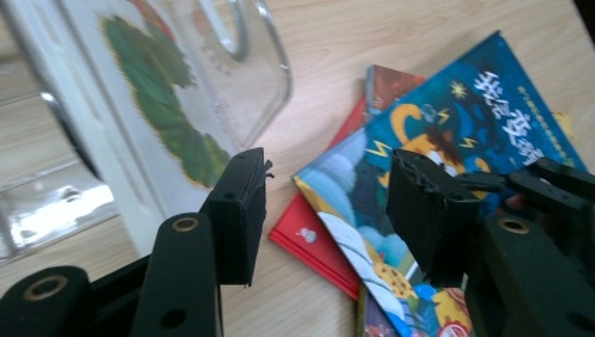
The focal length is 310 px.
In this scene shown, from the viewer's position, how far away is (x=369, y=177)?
0.25 metres

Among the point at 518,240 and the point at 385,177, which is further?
the point at 385,177

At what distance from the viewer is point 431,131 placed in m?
0.28

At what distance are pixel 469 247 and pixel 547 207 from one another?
0.22 m

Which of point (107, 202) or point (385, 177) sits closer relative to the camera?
point (107, 202)

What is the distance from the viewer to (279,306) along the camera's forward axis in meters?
0.24

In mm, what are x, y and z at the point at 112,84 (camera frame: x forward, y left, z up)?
(122, 74, 34)

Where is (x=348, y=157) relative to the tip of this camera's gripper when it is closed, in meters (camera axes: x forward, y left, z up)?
(0.137, -0.032, 0.011)

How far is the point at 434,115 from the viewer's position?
283 millimetres

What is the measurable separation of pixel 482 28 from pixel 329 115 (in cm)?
24.2

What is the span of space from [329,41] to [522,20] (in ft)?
0.94

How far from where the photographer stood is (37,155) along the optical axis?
208 millimetres

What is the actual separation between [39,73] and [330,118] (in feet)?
0.70

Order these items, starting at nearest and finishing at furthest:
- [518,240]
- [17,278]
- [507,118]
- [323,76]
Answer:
[518,240], [17,278], [323,76], [507,118]

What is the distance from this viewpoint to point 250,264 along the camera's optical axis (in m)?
0.08

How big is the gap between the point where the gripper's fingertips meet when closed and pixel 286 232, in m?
0.14

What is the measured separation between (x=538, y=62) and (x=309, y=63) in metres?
0.32

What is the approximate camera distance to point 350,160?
24.8cm

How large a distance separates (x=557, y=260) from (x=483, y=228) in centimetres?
1.4

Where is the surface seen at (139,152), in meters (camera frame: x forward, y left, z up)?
(0.120, 0.062, 0.006)

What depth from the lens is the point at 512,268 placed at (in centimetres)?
5.6

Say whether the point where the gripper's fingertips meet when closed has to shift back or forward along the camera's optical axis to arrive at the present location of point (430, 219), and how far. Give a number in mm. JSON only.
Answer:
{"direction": "back", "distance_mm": 33}

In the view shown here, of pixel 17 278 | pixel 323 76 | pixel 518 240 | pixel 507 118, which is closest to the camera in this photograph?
pixel 518 240

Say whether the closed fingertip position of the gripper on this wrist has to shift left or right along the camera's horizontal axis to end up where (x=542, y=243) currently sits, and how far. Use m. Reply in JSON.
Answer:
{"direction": "right", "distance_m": 0.041}

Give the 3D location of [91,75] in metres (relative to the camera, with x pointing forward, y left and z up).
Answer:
(0.115, 0.078, 0.036)

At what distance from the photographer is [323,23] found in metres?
0.30

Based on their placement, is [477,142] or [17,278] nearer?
[17,278]
